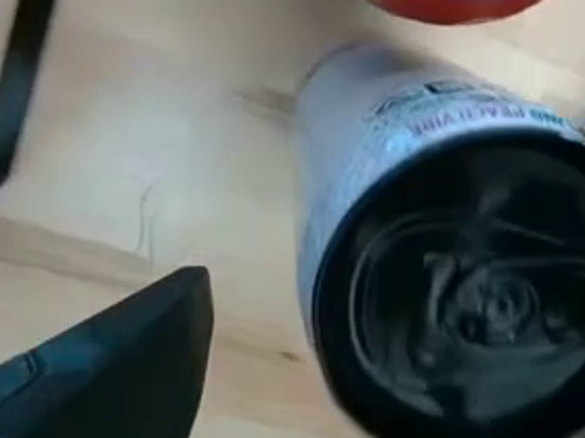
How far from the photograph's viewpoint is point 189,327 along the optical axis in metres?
0.10

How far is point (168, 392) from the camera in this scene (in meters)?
0.09

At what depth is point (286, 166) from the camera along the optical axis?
0.822ft

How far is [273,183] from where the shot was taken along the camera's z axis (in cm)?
25.3

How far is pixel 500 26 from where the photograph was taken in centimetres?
23.4

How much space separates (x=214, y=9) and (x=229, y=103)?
0.03 meters

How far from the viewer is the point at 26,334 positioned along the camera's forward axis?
273mm

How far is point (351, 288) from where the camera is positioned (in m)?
0.10

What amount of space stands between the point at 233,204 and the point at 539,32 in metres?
0.13

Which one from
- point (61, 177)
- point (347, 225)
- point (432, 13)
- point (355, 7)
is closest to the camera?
point (347, 225)

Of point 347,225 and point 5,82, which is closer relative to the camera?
point 347,225

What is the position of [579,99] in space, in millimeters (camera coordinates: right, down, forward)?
(107, -45, 242)

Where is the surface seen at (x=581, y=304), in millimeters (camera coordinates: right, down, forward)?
(44, 13, 101)

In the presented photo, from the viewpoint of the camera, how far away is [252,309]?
270 mm

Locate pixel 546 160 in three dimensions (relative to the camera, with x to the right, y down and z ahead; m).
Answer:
(0.037, -0.009, 0.097)

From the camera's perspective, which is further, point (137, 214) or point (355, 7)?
point (137, 214)

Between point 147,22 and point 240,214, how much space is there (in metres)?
0.07

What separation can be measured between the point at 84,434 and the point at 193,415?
1.23 inches

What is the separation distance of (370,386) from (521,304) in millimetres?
26

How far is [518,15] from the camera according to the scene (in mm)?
232

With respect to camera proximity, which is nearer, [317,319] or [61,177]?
[317,319]

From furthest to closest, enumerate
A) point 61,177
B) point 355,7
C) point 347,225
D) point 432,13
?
point 61,177
point 355,7
point 432,13
point 347,225

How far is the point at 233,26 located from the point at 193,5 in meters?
0.01
